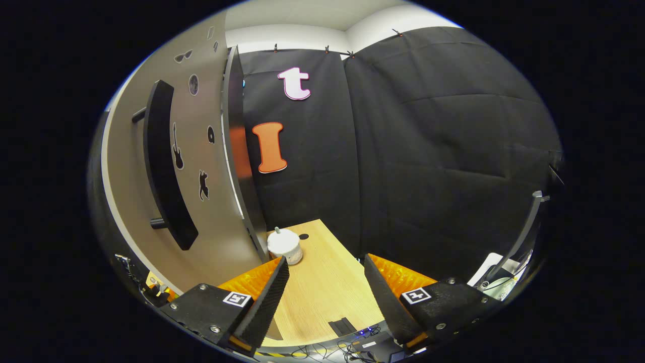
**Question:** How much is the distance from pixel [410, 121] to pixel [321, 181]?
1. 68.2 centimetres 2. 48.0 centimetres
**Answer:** 1

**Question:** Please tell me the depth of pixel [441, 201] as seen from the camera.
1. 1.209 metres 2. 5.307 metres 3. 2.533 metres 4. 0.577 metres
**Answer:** 4

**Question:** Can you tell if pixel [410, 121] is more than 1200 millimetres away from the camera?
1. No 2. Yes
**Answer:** 1

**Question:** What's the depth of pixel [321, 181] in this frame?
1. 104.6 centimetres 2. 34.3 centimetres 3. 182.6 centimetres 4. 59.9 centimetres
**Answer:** 1

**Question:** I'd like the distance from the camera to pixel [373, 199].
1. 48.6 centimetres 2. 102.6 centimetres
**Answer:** 2

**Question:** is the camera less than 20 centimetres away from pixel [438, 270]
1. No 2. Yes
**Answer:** 1

